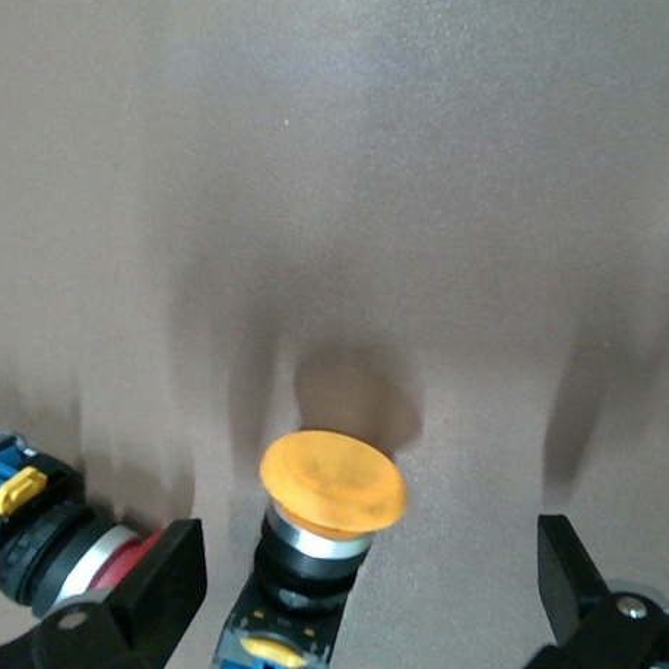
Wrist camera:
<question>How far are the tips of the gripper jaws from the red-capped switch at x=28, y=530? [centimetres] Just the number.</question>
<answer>9.2</answer>
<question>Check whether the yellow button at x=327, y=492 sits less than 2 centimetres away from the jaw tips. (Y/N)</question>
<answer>N</answer>
